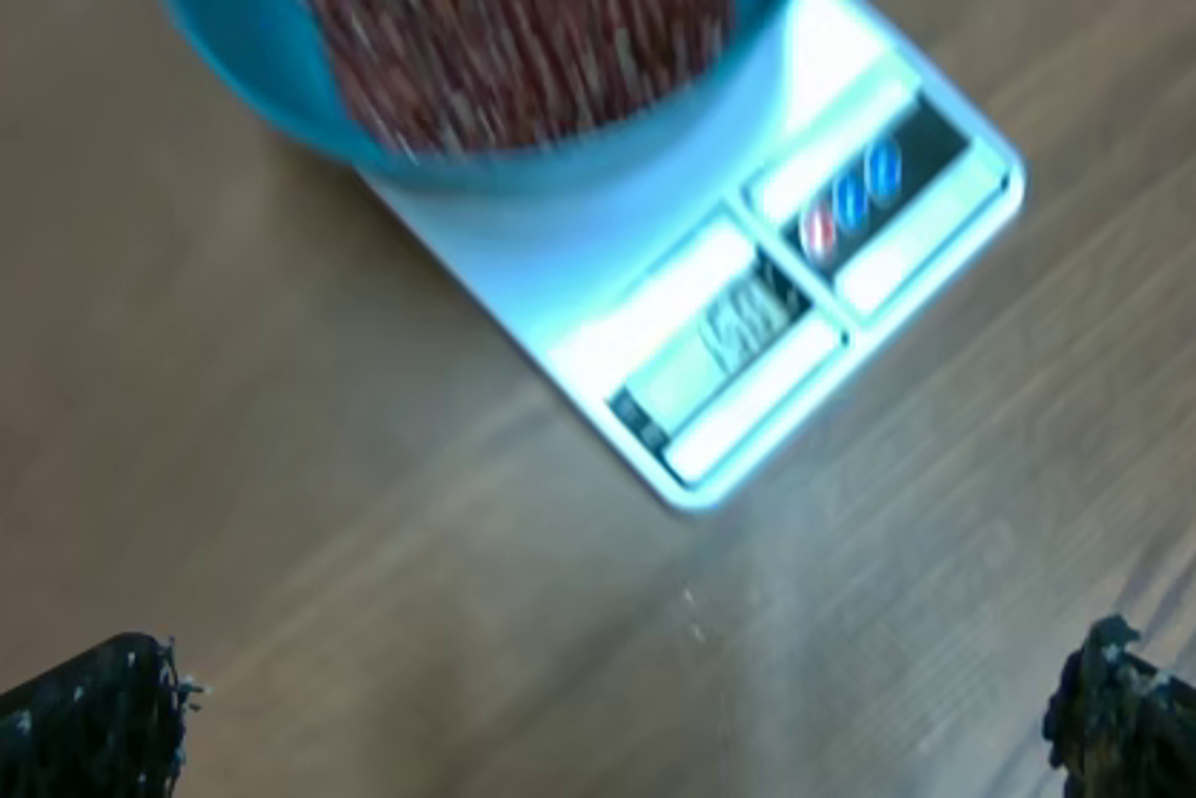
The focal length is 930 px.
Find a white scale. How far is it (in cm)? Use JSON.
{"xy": [699, 287], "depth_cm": 28.0}
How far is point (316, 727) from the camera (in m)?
0.277
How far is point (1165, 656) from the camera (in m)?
0.271
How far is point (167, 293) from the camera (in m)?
0.309
